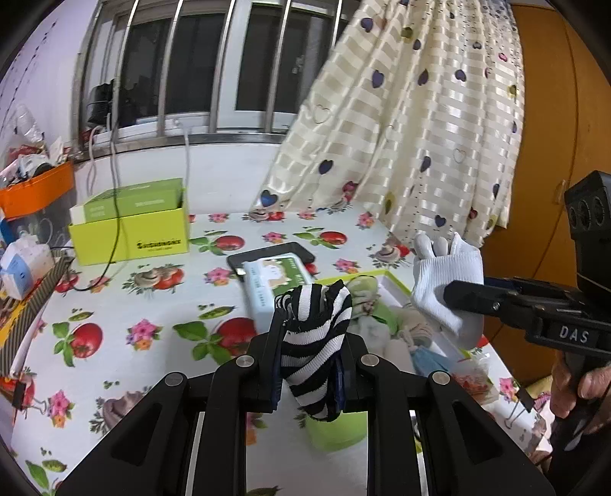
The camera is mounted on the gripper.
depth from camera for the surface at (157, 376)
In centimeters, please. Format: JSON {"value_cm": 21.1}
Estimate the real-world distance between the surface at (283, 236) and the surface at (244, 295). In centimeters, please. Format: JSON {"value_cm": 21.9}
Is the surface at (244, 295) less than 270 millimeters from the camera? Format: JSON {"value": false}
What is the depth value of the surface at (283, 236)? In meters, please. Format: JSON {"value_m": 0.543}
